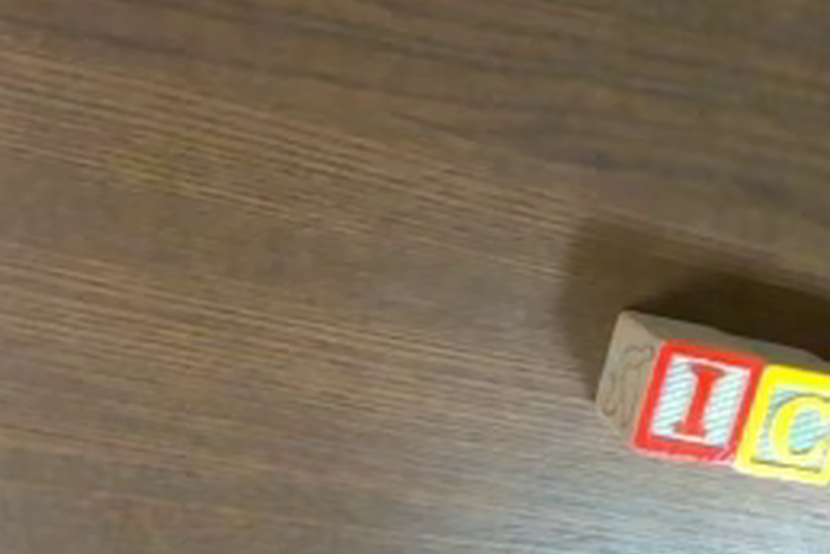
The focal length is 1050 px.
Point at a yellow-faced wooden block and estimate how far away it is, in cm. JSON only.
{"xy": [802, 408], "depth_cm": 27.2}
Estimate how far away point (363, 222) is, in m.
0.266
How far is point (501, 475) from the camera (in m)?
0.291
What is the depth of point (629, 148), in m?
0.278
